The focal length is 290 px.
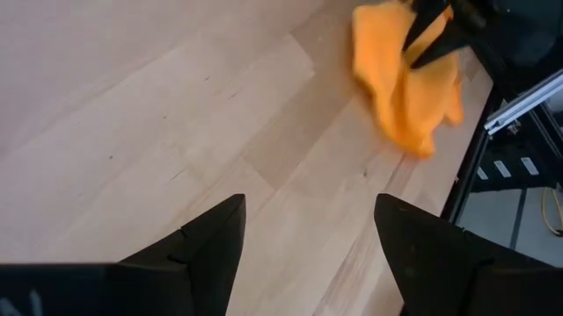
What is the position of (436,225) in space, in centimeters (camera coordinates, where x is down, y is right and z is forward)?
(1.8, 4.2, 7.7)

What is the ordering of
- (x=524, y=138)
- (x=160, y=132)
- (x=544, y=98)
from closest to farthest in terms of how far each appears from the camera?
(x=160, y=132)
(x=544, y=98)
(x=524, y=138)

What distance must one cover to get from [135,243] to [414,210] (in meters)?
0.175

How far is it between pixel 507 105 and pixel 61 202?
0.570 metres

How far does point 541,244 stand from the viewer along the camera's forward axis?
2254mm

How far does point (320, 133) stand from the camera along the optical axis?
28.1cm

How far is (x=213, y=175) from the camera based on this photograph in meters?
0.221

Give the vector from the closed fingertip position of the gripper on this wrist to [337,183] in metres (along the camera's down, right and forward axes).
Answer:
(0.004, 0.042, 0.169)

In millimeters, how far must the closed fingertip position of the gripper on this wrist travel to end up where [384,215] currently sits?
27

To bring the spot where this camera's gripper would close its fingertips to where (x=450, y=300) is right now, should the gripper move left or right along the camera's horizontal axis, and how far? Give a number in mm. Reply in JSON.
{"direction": "right", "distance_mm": 29}

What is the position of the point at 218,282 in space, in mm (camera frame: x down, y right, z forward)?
(32, -17, 74)

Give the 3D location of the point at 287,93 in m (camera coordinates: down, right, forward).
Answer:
(-0.064, 0.003, 0.270)

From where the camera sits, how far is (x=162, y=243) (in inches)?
2.68

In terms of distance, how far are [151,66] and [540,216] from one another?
3.129 m

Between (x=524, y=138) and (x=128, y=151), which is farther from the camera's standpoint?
(x=524, y=138)

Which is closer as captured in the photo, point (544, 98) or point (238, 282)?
point (238, 282)

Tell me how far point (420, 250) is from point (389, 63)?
0.305 meters

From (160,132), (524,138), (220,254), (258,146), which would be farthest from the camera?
(524,138)

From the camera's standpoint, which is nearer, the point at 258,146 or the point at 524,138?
the point at 258,146

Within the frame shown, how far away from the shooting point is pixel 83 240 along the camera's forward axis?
17.4 cm

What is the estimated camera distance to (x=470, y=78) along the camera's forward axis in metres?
0.452

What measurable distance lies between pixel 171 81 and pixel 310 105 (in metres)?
0.130

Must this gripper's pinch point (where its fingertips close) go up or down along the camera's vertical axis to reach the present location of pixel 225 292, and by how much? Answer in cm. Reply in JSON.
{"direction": "down", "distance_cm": 1.9}

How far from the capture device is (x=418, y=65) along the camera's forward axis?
1.111 feet

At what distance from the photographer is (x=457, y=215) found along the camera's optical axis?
1.196 feet

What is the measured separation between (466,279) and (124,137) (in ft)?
0.675

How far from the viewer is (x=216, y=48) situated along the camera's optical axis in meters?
0.243
